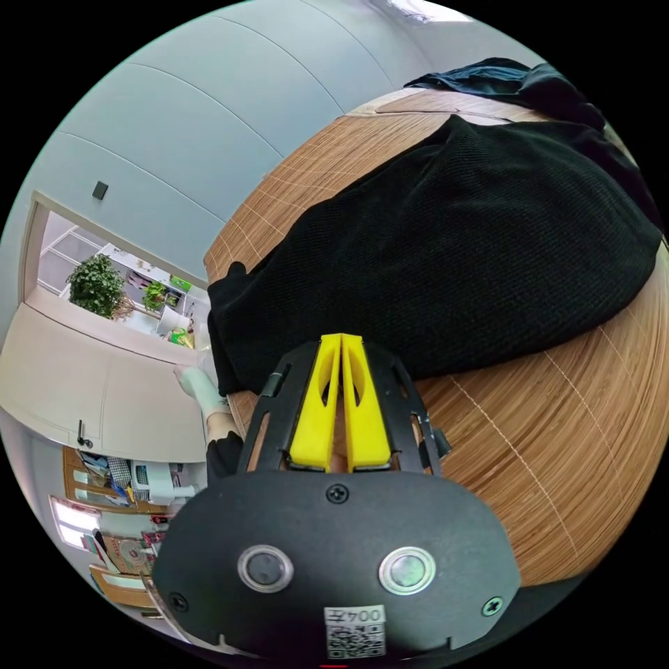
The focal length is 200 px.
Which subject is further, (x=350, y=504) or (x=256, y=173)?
(x=256, y=173)

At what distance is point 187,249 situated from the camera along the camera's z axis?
1051 mm

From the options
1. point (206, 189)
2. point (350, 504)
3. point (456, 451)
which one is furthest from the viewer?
point (206, 189)

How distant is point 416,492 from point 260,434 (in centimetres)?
6.0

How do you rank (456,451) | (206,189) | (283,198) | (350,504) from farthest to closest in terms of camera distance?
(206,189), (283,198), (456,451), (350,504)

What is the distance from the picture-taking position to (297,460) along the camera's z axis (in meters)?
0.061

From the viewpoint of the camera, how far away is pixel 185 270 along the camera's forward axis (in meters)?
1.130

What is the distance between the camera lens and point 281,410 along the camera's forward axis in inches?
3.01

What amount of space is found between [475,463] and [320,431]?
16.9 cm

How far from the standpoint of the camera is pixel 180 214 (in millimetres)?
862

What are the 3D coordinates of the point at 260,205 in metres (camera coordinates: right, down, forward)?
(-0.256, -0.448, 0.534)

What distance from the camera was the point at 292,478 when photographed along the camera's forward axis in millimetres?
48

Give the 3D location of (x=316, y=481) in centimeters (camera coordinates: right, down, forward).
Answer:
(-0.6, 4.0, 4.8)

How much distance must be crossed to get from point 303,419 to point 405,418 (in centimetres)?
4.1

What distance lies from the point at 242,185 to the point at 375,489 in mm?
1534

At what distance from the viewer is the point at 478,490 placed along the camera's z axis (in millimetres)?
122

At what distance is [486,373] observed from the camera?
0.487ft

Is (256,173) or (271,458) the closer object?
(271,458)

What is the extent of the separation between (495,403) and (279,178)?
817 millimetres

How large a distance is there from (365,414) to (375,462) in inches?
0.79

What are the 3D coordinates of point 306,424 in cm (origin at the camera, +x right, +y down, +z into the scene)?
(-1.2, 3.2, 7.3)

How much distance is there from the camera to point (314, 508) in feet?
0.136

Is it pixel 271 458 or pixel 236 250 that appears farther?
pixel 236 250
